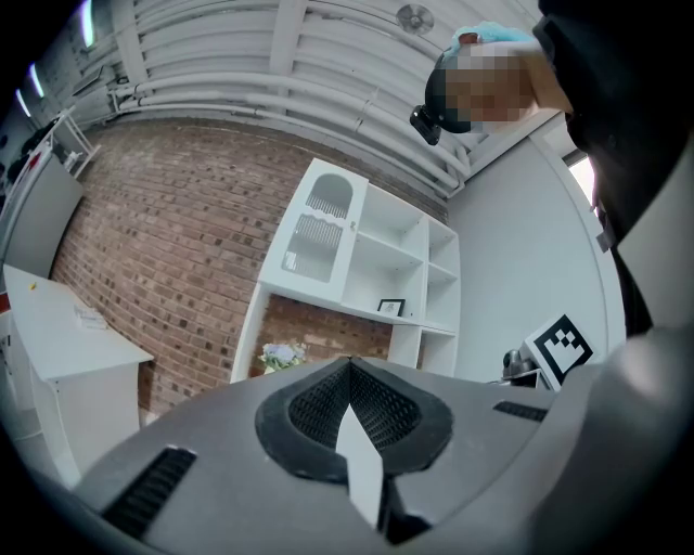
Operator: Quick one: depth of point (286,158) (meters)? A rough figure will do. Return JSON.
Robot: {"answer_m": 1.01}
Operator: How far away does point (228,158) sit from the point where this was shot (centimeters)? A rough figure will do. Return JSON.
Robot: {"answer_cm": 85}
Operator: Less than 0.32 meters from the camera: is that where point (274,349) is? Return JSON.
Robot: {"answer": false}
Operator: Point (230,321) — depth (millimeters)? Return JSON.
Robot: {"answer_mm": 696}
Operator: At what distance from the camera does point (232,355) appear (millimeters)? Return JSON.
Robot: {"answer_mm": 662}
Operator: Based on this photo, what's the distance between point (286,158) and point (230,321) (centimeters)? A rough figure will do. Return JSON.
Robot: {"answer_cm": 115}
